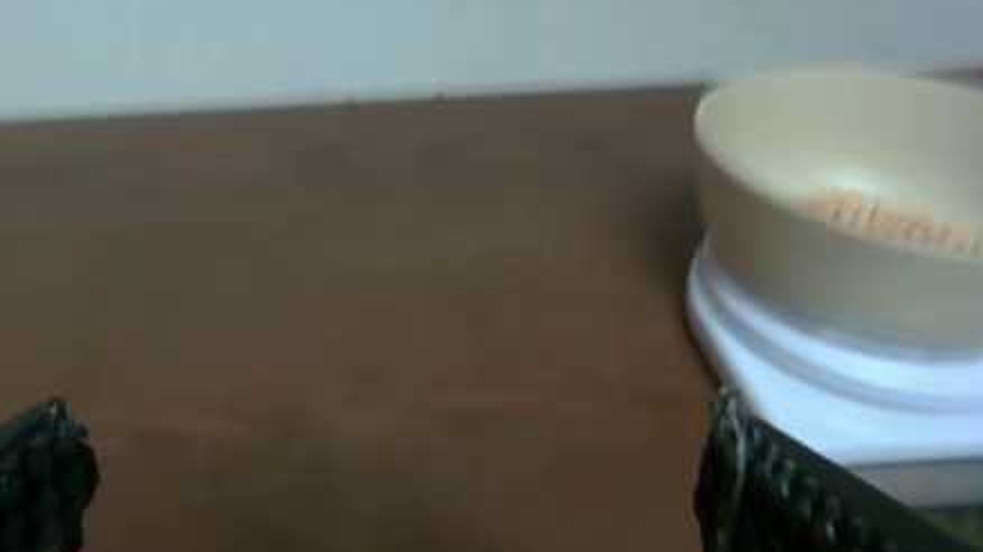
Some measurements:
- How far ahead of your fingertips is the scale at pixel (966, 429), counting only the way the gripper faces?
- ~5.4in
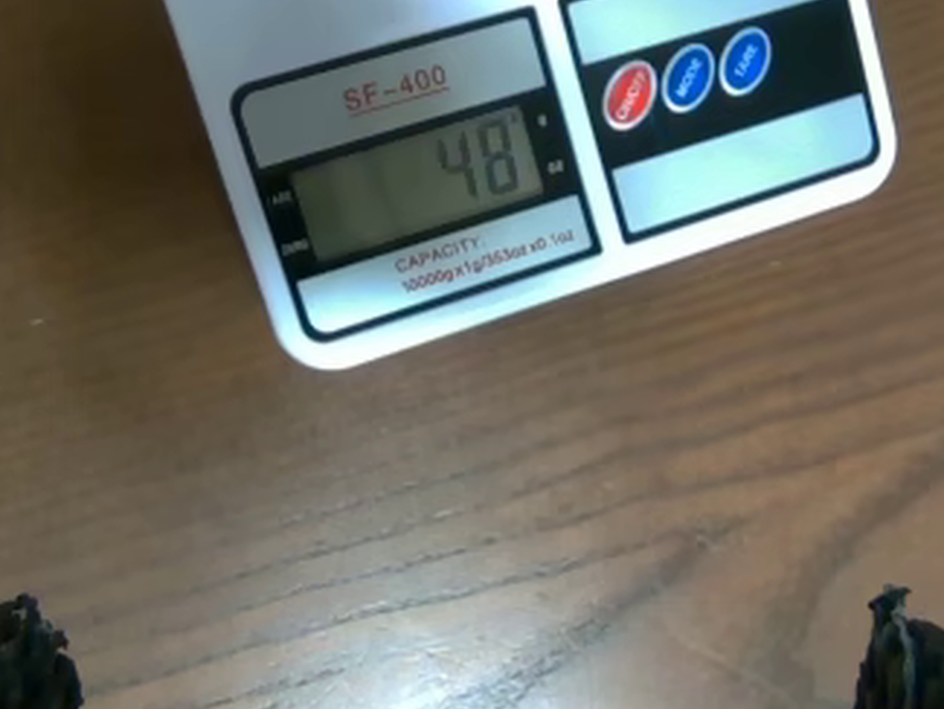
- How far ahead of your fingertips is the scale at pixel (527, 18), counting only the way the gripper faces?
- ~5.6in
